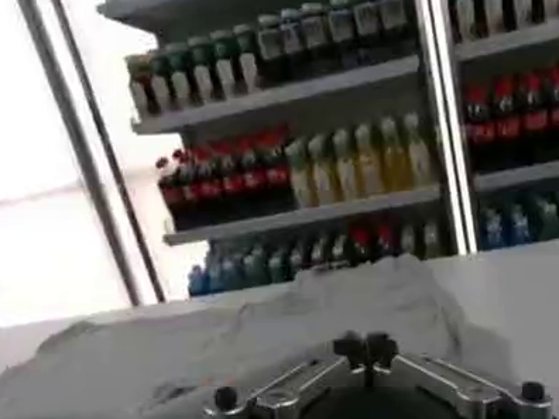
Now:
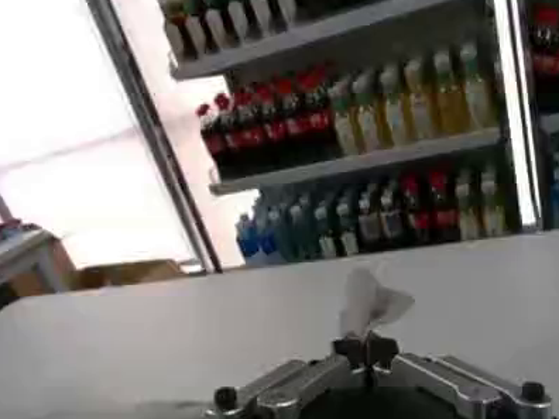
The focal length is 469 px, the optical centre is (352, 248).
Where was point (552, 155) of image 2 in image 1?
[485, 211]
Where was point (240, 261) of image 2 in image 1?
hidden
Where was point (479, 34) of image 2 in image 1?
[419, 106]
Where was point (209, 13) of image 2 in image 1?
[175, 75]
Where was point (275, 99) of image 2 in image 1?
[234, 155]
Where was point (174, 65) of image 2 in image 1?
[135, 120]
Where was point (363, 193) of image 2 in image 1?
[315, 245]
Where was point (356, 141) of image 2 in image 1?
[310, 195]
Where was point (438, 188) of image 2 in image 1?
[385, 239]
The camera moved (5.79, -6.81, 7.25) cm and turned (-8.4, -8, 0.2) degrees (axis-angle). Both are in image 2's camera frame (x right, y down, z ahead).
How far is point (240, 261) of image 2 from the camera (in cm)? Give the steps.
In image 1: hidden, so can't triangulate
Depth by eye: about 240.4 cm
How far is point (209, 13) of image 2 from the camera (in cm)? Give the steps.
In image 1: (175, 75)
Lens distortion: small
Without the rotation = (175, 75) rotated by (8.4, 8, -0.2) degrees = (237, 2)
Shift in x = 237 - 209 = 28 px
Pixels from centre = 237 - 352 = -115 px
Depth = (focal length * move right - pixels from centre * move ahead) / shift = (469 * 5.79 - (-115) * 7.25) / 28 = (2715.51 - (-833.75)) / 28 = 3549.26 / 28 = 126.8 cm
